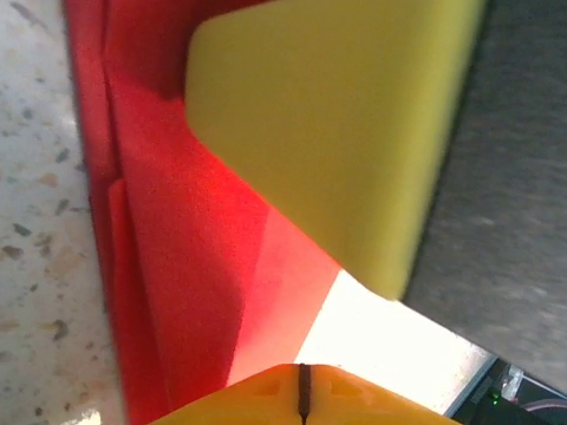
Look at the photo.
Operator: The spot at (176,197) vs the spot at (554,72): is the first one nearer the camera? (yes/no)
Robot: No
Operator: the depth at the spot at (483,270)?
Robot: Around 1.8 in
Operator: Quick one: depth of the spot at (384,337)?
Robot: Around 7.1 in
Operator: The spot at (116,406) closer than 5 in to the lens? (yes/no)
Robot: Yes
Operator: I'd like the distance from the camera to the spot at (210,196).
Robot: Around 3.2 in
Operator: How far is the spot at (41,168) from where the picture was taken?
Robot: Around 2.4 in
